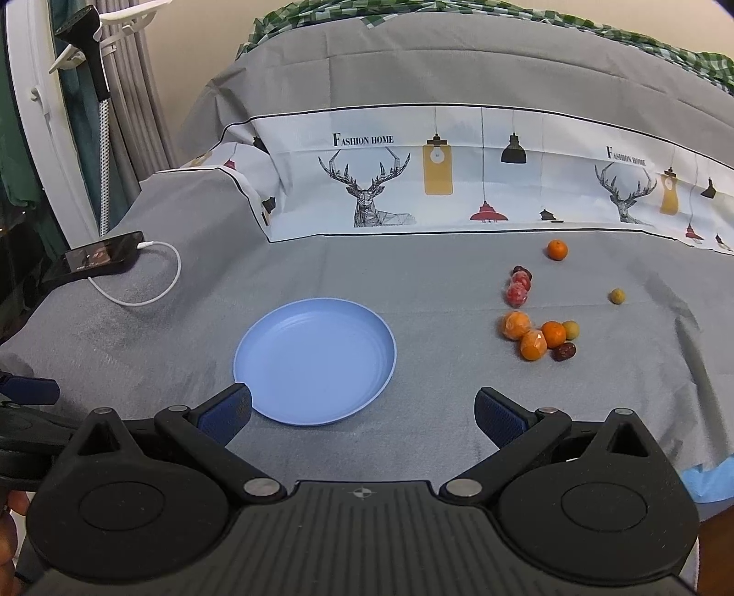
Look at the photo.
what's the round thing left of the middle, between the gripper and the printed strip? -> a blue plate
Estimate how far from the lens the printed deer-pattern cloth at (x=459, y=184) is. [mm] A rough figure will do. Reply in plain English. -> Roughly 688 mm.
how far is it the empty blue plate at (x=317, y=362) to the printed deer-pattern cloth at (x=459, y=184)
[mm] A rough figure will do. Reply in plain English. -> My estimate is 501 mm.
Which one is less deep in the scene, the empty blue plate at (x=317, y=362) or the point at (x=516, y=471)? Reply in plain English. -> It's the point at (x=516, y=471).
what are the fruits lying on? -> the grey cloth
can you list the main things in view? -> plate, small fruits, black device with a white cable, grey cloth, deer-print strip, curtain, black gripper
